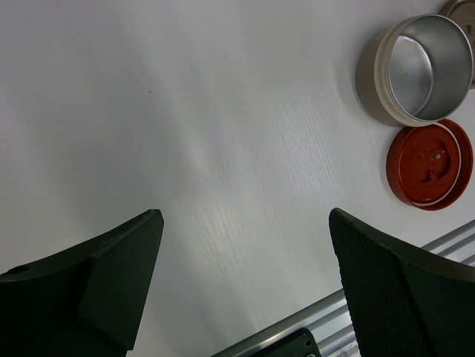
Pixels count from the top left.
Operator: If you crop this photo from the bottom edge upward, is the brown lid seen at 457,15 the last of the two to be cut away, compared with the red lid seen at 429,163?
Robot: Yes.
Operator: If you had to point to where the red lid seen at 429,163 isn't, would you point right or left of centre?
Robot: Left.
